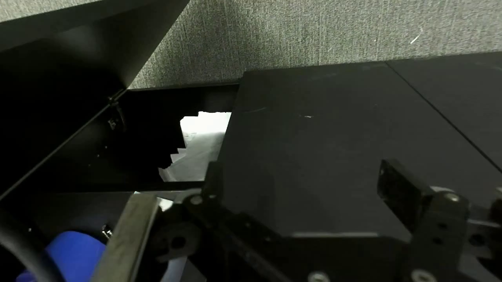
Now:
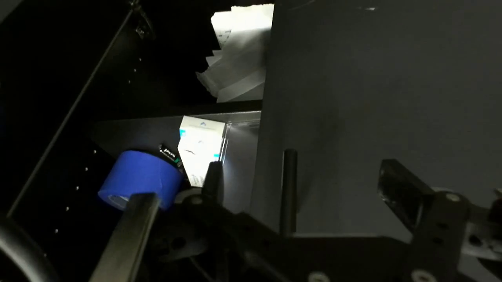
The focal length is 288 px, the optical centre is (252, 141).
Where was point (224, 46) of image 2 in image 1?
[189, 145]
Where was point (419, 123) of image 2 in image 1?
[345, 201]
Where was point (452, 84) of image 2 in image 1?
[371, 173]
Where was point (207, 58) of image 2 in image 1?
[171, 155]
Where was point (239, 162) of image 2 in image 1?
hidden
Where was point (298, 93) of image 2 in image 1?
[244, 173]
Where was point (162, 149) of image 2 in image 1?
[105, 230]
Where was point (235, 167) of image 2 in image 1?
hidden
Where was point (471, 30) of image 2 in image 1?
[384, 136]
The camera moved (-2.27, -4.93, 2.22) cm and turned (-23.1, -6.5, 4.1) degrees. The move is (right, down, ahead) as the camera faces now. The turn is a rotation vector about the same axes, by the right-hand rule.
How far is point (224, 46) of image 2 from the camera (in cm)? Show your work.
Match in image 1: (189, 145)
Lens distortion: small
Corrected for the turn = (189, 145) rotated by (23.1, 6.5, -4.1) degrees = (216, 28)
Parallax in y = 28 - 46 = -18 px
Pixels from centre = 28 - 141 = -113 px
Depth = (focal length * move down - pixels from centre * move ahead) / parallax = (288 * (-4.93) - (-113) * 2.22) / (-18) = (-1419.84 - (-250.86)) / (-18) = -1168.98 / (-18) = 64.9 cm
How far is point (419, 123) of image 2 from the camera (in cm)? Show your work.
Match in image 1: (345, 201)
Lens distortion: small
Corrected for the turn = (345, 201) rotated by (23.1, 6.5, -4.1) degrees = (383, 75)
Parallax in y = 75 - 123 = -48 px
Pixels from centre = 75 - 141 = -66 px
Depth = (focal length * move down - pixels from centre * move ahead) / parallax = (288 * (-4.93) - (-66) * 2.22) / (-48) = (-1419.84 - (-146.52)) / (-48) = -1273.32 / (-48) = 26.5 cm
